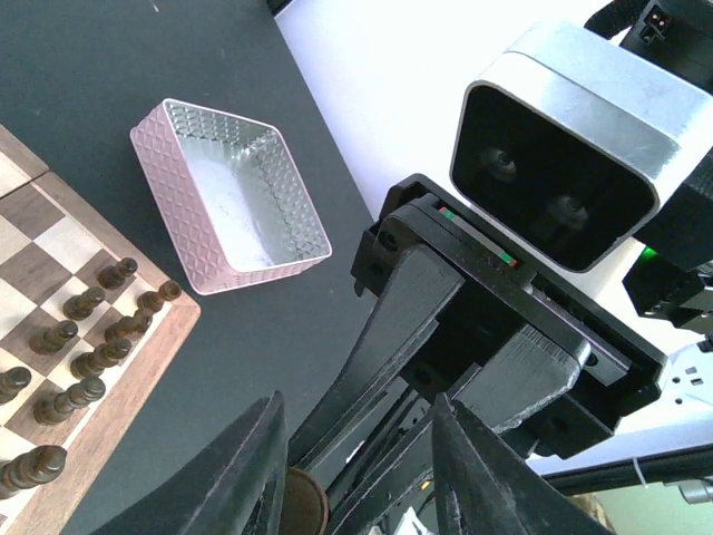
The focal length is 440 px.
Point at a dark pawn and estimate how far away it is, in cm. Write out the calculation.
Location: (38, 467)
Edges: (25, 454), (37, 485)
Size in the image = sqrt((37 - 25)**2 + (485 - 454)**2) = 33 px
Physical size ~ 1.4 cm
Depth = focal length * physical size / size in the image = 440 * 1.4 / 33 = 18.7 cm
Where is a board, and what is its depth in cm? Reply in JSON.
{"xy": [58, 244], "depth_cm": 27.6}
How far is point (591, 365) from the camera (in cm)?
13.1
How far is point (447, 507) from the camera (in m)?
0.081
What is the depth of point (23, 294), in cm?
24.8
